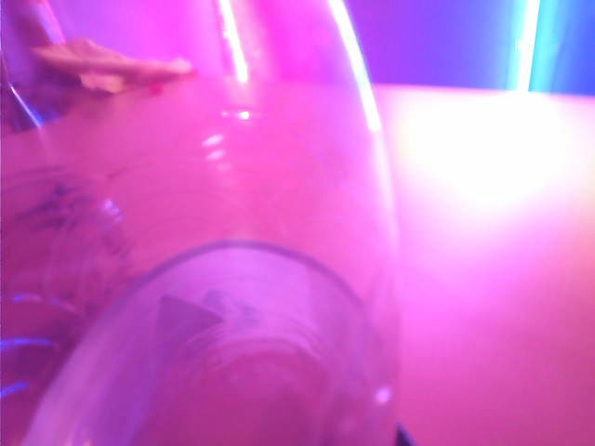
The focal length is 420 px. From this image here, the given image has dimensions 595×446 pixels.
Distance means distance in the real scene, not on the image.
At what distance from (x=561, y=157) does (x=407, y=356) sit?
10.90 inches

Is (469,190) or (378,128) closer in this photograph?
(469,190)

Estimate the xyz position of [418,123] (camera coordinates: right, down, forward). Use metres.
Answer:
(0.142, -0.121, 0.520)

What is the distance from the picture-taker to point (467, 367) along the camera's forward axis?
22.3 centimetres

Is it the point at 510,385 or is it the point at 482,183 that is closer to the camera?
the point at 510,385

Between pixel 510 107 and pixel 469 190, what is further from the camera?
pixel 510 107

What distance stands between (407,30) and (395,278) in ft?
5.826

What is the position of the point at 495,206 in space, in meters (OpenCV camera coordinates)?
(0.155, -0.012, 0.342)

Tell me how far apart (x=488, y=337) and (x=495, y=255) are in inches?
3.04

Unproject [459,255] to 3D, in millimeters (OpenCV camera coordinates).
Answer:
(110, 24, 298)

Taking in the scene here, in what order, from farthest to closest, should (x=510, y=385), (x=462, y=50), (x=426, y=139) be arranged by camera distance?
(x=462, y=50) > (x=426, y=139) > (x=510, y=385)

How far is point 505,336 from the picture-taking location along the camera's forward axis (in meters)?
0.235

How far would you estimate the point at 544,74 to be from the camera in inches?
62.53

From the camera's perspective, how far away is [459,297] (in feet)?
0.868

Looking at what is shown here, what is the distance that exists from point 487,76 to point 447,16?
0.287 meters

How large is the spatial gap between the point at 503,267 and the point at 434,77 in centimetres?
174.3

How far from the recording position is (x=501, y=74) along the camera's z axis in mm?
1672

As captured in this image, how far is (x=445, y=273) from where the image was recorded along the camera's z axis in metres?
0.285

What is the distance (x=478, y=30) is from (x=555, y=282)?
166.2 centimetres

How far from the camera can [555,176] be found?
1.208 feet

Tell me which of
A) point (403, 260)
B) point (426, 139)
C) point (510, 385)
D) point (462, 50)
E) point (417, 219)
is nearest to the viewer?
point (510, 385)

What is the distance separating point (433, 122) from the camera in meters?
0.516

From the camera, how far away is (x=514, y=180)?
0.371 metres
